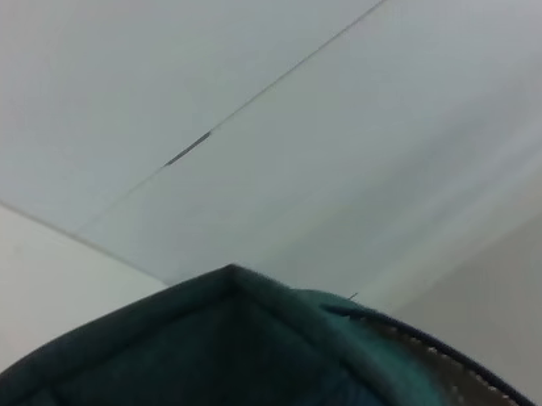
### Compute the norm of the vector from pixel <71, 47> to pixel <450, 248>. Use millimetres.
1104 millimeters.

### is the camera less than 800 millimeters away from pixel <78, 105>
Yes.

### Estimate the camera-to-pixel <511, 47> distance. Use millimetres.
852 millimeters.

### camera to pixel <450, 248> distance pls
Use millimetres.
1470 millimeters.

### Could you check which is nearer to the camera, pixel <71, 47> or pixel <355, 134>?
Pixel <71, 47>.

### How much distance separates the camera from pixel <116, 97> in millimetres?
537 millimeters.

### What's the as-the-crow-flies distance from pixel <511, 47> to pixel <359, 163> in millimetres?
193 millimeters.

